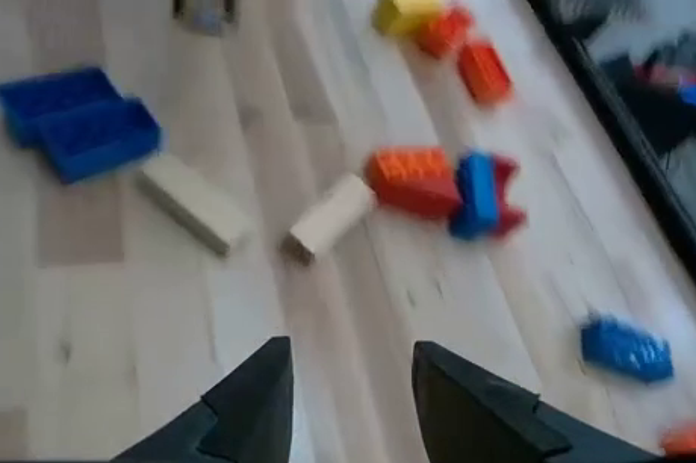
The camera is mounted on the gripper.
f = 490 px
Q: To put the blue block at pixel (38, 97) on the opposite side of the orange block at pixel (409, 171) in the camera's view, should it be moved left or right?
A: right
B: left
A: A
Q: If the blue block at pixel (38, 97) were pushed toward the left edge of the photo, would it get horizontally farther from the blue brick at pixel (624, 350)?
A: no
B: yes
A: B
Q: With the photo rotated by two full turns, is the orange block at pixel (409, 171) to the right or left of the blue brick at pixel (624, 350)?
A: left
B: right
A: A
